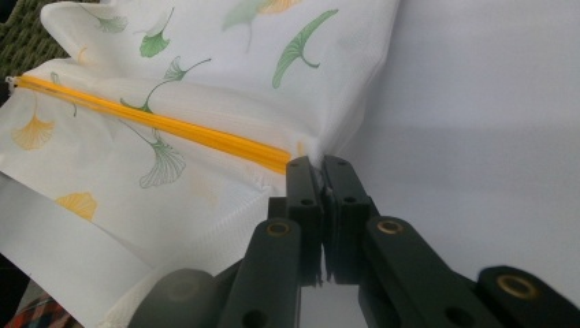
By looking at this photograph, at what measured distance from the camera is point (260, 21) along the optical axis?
0.759ft

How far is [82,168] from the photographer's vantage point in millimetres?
239

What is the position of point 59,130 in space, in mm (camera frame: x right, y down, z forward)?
(-204, -29, 262)

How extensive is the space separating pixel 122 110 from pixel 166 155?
0.058 meters

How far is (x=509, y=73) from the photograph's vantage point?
146 mm

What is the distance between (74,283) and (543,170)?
1.092ft

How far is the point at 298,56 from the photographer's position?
0.197m

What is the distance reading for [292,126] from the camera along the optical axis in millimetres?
156

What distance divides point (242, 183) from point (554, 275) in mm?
151

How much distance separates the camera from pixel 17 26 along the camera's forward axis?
377 mm

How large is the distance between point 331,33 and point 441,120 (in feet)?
0.274

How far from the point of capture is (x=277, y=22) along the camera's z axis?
222 mm

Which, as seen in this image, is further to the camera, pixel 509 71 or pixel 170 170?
pixel 170 170

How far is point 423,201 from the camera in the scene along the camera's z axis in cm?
14.8

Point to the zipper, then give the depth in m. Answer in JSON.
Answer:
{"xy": [156, 123], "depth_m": 0.211}

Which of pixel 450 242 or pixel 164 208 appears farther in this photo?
pixel 164 208

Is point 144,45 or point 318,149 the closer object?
point 318,149

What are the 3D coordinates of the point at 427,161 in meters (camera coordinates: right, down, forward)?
(0.071, -0.001, 0.153)
